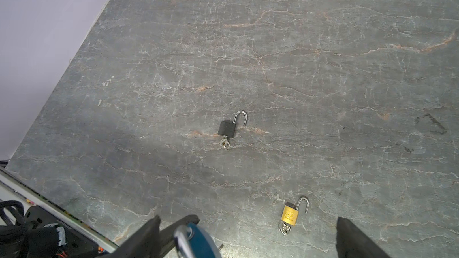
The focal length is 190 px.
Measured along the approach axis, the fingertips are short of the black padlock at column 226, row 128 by 28 centimeters.
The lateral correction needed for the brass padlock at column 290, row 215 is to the right.
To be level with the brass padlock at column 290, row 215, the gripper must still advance 16 centimeters.
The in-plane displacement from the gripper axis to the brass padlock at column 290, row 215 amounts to 8 centimeters to the right and 20 centimeters down.
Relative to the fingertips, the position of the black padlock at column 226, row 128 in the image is higher.
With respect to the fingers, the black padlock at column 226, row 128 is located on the left.
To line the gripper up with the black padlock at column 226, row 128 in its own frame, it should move 4 centimeters to the left and 10 centimeters down.
